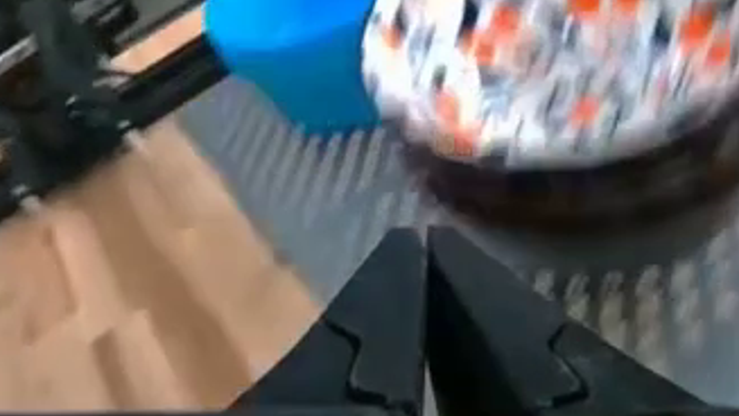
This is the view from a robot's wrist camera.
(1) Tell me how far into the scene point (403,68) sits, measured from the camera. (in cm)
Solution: It's 21.2 cm away.
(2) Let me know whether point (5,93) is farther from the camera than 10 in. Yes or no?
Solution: yes
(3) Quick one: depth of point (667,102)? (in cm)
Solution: Looks like 17.6 cm.
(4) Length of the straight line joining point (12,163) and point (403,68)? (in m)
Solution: Around 0.578 m, point to point.
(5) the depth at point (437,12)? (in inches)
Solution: I'd estimate 9.0 in.
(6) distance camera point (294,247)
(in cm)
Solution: Around 31.9 cm.
